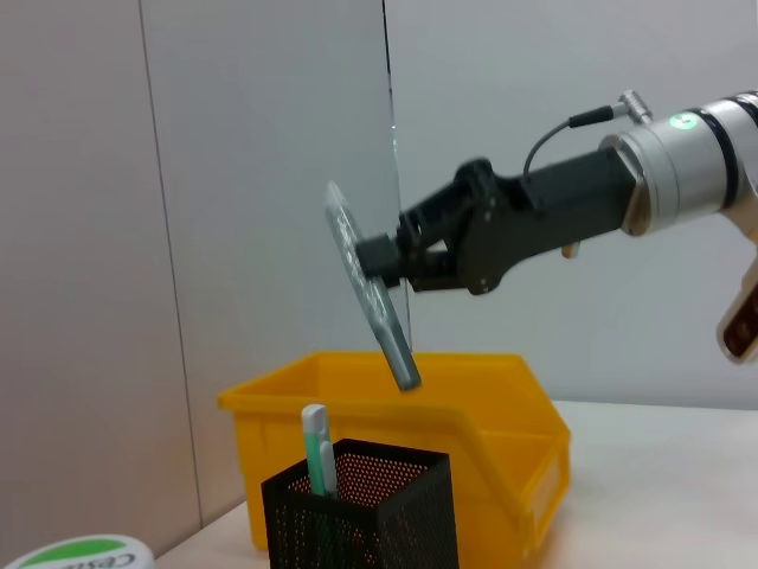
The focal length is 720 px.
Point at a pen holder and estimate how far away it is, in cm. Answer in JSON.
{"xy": [391, 520], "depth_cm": 33.5}
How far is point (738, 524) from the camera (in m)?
0.505
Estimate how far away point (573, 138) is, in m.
0.801
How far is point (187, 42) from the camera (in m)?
0.581
